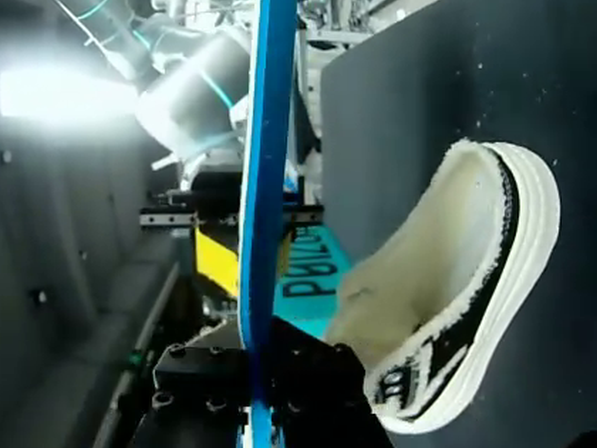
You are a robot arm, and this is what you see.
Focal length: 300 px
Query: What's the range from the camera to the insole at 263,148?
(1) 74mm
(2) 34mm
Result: (1)
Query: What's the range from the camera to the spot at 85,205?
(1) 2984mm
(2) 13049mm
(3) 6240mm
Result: (1)
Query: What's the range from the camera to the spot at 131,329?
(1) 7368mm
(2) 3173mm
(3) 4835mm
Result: (2)
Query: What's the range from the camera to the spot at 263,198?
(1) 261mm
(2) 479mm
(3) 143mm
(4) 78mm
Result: (4)
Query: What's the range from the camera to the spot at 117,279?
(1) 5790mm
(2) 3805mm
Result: (2)
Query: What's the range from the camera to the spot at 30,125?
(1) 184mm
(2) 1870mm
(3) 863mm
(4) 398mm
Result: (2)
